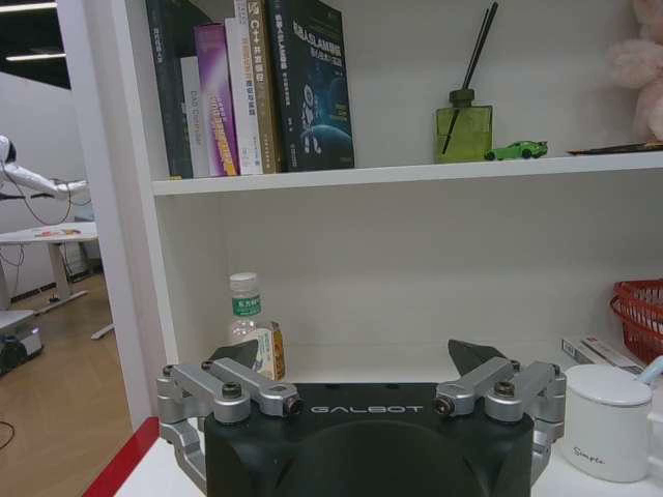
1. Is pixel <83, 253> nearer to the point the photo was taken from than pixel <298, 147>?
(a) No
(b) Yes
a
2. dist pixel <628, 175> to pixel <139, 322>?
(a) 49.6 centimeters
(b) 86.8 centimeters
b
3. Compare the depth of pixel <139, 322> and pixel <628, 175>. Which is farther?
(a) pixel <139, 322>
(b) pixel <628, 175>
a
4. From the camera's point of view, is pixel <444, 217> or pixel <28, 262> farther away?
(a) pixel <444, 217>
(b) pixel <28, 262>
b
